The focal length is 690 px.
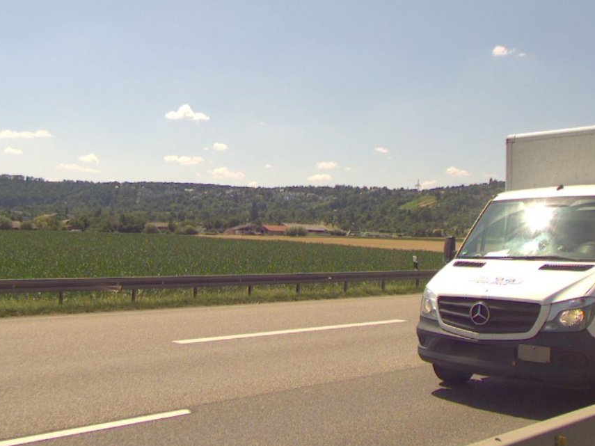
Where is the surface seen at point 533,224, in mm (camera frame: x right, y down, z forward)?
(2933, 25, 8971)

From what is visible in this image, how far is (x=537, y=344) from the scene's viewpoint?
6.78 meters

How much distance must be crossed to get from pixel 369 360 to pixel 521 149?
11.3 feet

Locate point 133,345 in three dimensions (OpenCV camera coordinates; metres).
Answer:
(-2.44, 1.76, 10.06)

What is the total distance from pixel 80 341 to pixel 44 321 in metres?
3.17

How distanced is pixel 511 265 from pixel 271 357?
11.3 feet

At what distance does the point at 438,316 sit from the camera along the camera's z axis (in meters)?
7.75

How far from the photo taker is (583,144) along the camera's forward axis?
9.12 metres

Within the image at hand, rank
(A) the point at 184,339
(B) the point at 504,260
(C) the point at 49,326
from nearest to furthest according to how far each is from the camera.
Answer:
(B) the point at 504,260
(A) the point at 184,339
(C) the point at 49,326

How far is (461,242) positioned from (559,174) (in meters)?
1.64

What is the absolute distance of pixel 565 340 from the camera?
260 inches

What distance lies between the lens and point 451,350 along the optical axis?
7.48m

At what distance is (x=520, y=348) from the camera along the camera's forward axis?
22.4ft

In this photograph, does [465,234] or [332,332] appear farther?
[332,332]

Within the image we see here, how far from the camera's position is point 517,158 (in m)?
9.60

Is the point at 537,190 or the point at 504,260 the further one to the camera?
the point at 537,190

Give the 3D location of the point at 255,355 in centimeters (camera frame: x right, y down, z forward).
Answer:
(-59, 176, 942)

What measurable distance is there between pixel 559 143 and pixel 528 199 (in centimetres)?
124

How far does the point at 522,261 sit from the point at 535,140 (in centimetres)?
261

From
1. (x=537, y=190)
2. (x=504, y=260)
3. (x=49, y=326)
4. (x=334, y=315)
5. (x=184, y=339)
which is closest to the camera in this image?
(x=504, y=260)

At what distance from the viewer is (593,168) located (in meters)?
9.02

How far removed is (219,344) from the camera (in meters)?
10.5

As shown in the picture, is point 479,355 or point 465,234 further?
point 465,234
